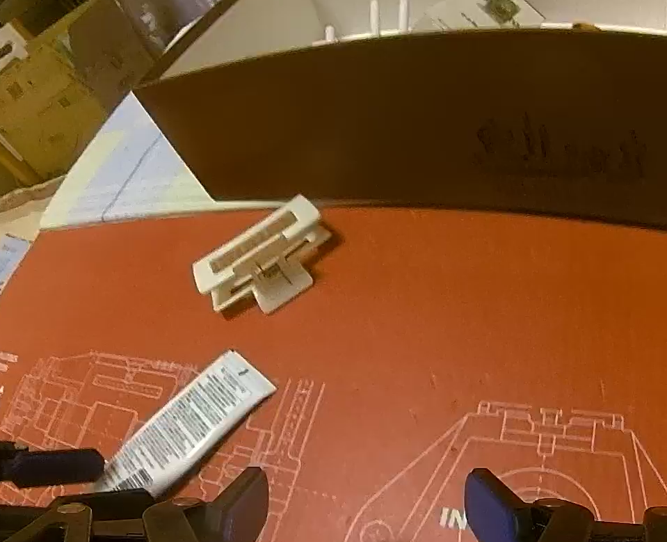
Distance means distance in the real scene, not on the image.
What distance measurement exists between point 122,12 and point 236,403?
1.300m

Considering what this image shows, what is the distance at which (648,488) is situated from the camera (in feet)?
0.575

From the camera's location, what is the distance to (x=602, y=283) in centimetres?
24.5

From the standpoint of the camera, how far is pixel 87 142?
123.6 cm

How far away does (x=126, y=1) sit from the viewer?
165.5cm

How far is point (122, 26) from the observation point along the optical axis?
1198 millimetres

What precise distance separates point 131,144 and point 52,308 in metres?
0.216

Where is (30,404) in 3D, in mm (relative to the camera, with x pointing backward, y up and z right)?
(-353, -96, -242)

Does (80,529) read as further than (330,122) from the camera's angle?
No

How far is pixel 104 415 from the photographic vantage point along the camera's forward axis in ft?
1.034

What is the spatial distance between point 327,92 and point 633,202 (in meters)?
0.174

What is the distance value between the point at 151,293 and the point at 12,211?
125.7cm

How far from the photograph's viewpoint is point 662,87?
185 mm

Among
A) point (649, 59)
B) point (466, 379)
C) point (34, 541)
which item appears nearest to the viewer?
point (34, 541)

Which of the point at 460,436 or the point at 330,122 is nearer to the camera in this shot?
the point at 460,436

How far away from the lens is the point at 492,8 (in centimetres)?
33.8

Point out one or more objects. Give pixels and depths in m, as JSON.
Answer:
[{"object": "brown box", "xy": [437, 124], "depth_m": 0.263}]

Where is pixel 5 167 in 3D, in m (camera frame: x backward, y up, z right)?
(-1.345, 0.354, -0.997)
